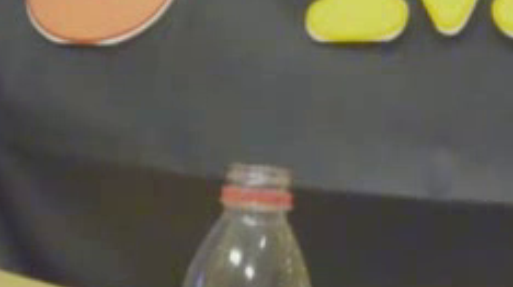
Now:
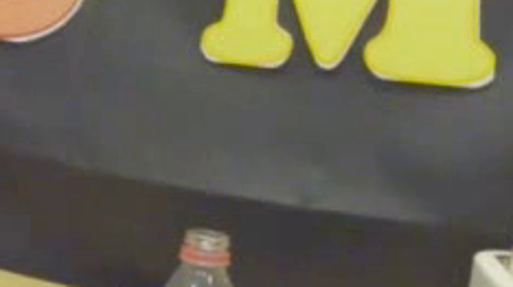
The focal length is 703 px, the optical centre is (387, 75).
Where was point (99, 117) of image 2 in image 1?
[199, 114]
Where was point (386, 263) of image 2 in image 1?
out of view
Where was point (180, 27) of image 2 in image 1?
[284, 6]
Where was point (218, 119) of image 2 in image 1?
[332, 106]
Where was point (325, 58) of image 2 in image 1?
[448, 21]
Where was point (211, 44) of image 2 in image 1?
[318, 22]
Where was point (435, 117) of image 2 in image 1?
out of view
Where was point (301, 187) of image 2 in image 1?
[431, 175]
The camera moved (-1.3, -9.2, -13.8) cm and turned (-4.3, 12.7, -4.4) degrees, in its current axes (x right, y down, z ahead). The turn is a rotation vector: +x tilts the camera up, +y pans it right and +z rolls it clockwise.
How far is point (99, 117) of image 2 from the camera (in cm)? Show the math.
In image 1: (199, 114)
Lens distortion: too large to triangulate
Estimated depth: about 87.0 cm
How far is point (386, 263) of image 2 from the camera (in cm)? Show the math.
In image 1: out of view, so can't triangulate
Estimated depth: about 79.8 cm
